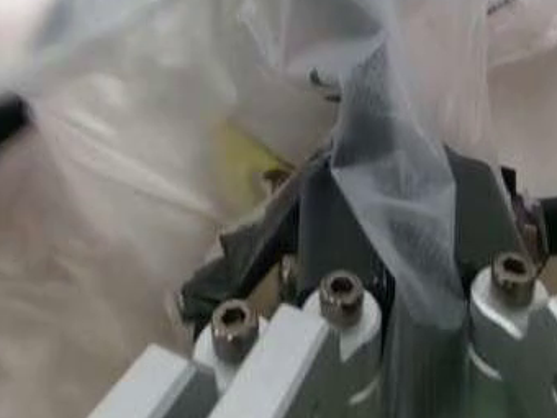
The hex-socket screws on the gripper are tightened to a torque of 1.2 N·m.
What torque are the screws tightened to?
1.2 N·m
From where the camera is, is the garbage bag at [349, 31] the more distant one compared to the point at [518, 397]? Return a boolean.
True
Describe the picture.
A close-up of a gripper with dark fingers and grey metal parts fastened by hex-socket screws, with crumpled translucent plastic at its fingers and a blurry beige and pinkish background.
What depth would a depth sensor at the camera report for the point at [492, 318]? Round it. Use a full sentence.
The picture puts the point at [492, 318] at a depth of 9 centimetres.
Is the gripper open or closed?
The gripper looks mostly closed.
Answer this for the image: the point at [487, 212] closer to the camera than the point at [547, 195]? Return a boolean.
True
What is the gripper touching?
Thin, translucent plastic
Order the point at [549, 76] and the point at [526, 415] by distance to the camera: which is closest? Use a full sentence.
In the depth comparison of the point at [549, 76] and the point at [526, 415], the closer one is the point at [526, 415].
